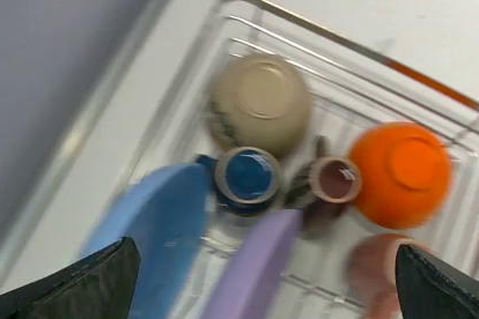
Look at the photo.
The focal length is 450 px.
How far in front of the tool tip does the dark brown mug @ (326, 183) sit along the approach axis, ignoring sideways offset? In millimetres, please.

177 mm

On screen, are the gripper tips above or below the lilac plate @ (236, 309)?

above

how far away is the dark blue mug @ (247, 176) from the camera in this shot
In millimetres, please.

389 mm

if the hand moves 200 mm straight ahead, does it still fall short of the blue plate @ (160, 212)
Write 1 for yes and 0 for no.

0

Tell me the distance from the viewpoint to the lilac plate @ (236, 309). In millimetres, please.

271 mm

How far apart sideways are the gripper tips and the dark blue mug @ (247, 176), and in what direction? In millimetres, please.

27 mm left

